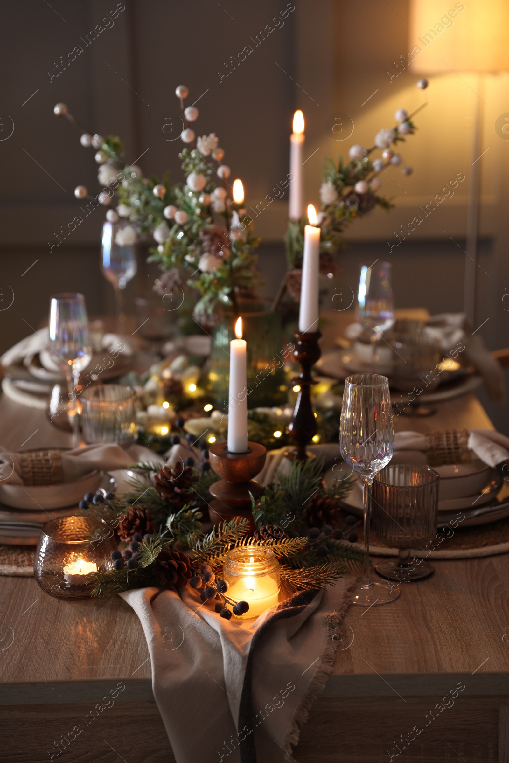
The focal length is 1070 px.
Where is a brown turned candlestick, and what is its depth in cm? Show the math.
Pixel: (303, 397)
Edges: (301, 459), (310, 331)
Span in the image = sqrt((310 - 301)**2 + (459 - 331)**2) = 128 px
True span ~ 15.4 cm
Depth = focal length * true span / span in the image = 1070 * 15.4 / 128 = 128.7 cm
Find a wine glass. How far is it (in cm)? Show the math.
Pixel: (367, 461)
Edges: (365, 374), (372, 603)
Span in the image = sqrt((372 - 365)**2 + (603 - 374)**2) = 229 px
True span ~ 22.9 cm
Depth = focal length * true span / span in the image = 1070 * 22.9 / 229 = 107.0 cm
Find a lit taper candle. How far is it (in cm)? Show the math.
Pixel: (238, 393)
Edges: (236, 452), (240, 318)
Span in the image = sqrt((240 - 236)**2 + (452 - 318)**2) = 134 px
True span ~ 14.0 cm
Depth = focal length * true span / span in the image = 1070 * 14.0 / 134 = 111.8 cm
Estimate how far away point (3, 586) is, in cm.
112.6
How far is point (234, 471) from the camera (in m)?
1.12
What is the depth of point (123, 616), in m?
1.07
